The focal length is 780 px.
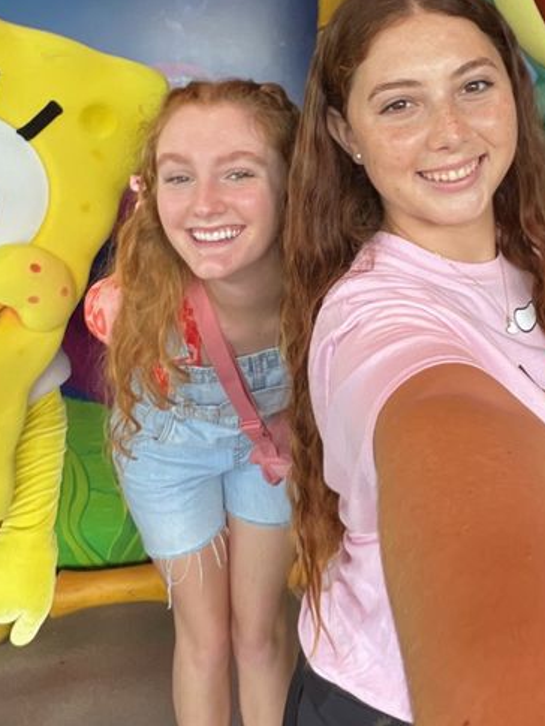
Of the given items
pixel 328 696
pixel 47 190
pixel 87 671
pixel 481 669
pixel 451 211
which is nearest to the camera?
pixel 481 669

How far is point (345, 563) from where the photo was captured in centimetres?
83

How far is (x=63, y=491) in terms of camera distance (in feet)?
5.44

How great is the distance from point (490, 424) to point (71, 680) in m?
1.58

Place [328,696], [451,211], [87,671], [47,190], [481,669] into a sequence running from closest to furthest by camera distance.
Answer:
1. [481,669]
2. [451,211]
3. [328,696]
4. [47,190]
5. [87,671]

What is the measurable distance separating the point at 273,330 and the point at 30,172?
385 millimetres

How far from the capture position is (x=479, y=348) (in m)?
0.69

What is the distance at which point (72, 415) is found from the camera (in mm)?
1585

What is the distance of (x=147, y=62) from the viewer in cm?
131

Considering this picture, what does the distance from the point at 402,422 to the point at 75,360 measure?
44.3 inches

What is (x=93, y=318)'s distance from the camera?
116 cm

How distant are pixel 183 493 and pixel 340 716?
44 centimetres

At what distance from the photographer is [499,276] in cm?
78

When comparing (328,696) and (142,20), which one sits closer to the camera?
(328,696)

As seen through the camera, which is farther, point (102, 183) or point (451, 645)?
point (102, 183)

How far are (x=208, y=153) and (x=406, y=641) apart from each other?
2.39ft

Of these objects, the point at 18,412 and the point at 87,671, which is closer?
the point at 18,412

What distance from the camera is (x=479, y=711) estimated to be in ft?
1.05

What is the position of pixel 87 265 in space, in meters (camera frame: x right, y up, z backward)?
(-0.26, 0.14, -1.16)

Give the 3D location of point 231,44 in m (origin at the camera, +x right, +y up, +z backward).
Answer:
(-0.07, 0.55, -1.30)

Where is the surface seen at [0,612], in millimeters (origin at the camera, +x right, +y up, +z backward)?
(-379, -346, -1252)

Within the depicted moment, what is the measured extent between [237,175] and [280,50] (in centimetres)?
44

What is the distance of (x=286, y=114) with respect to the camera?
3.37 feet
